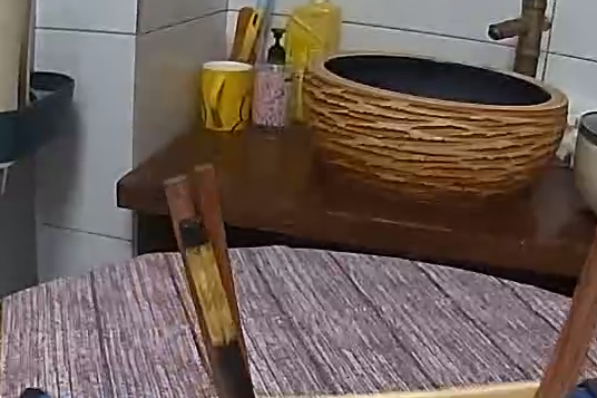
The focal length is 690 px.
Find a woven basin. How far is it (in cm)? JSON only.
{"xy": [400, 122], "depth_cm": 81.4}
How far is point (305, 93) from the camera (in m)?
0.933
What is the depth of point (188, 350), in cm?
52.3
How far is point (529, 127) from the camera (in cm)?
82.7
